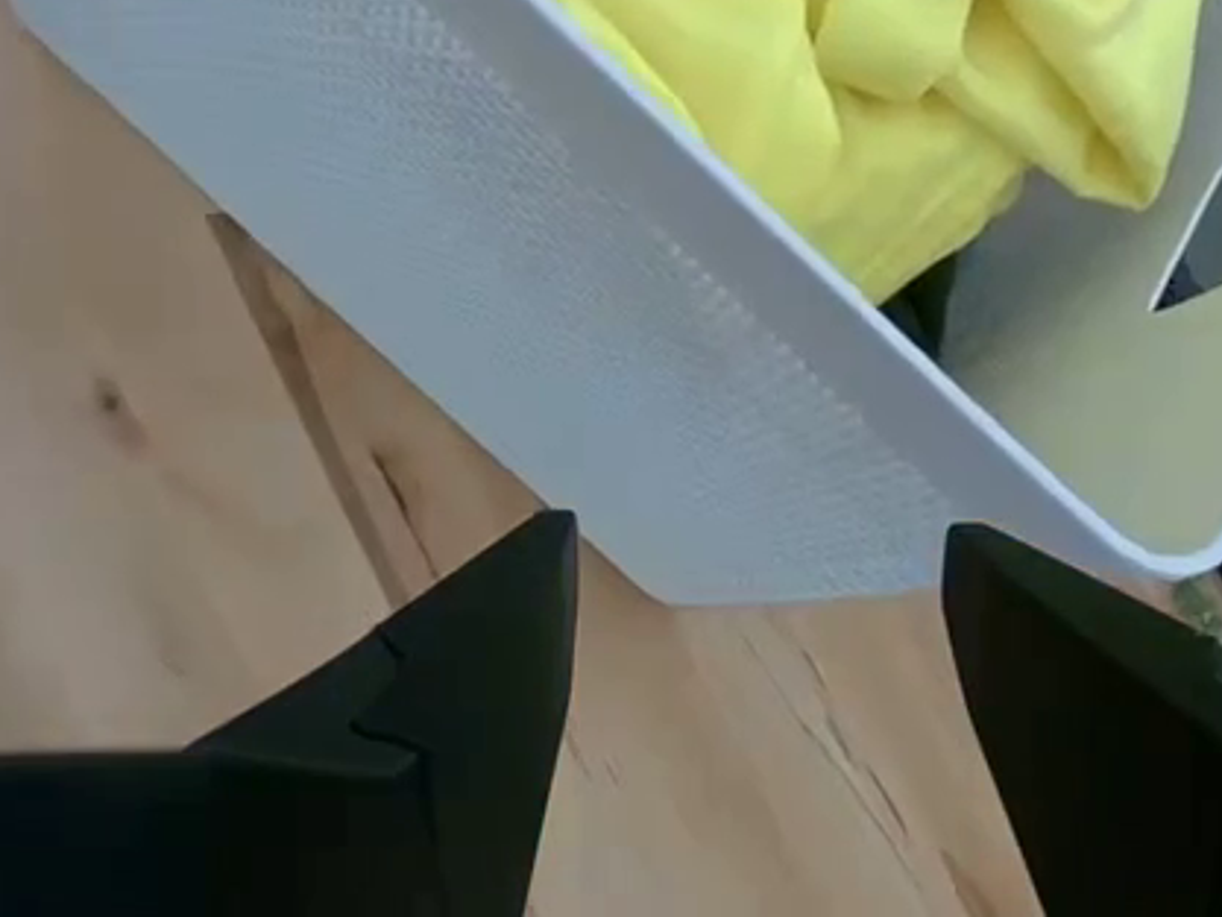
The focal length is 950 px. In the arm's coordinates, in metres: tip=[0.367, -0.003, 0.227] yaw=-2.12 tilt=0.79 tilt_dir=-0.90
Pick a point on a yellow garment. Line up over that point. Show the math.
Yellow garment: pixel (904, 24)
Where the gripper would land: (474, 687)
Gap right in the image ≈ 0.069 m
Gap up in the image ≈ 0.150 m
Image right, in the arm's axes = (cos(yaw), sin(yaw)) = (cos(-2.12), sin(-2.12)) = (-0.522, -0.853)
Image up, in the arm's axes = (-sin(yaw), cos(yaw)) = (0.853, -0.522)
Move = gap right * image right + gap up * image up = 0.069 * (-0.522, -0.853) + 0.150 * (0.853, -0.522) = (0.092, -0.137) m
Target = tip + move = (0.367, -0.003) + (0.092, -0.137) = (0.459, -0.140) m
Length of the move = sqrt(0.092^2 + (-0.137)^2) = 0.165 m
Lined up before moving (within 0.02 m)? 0.165 >= 0.02, so no
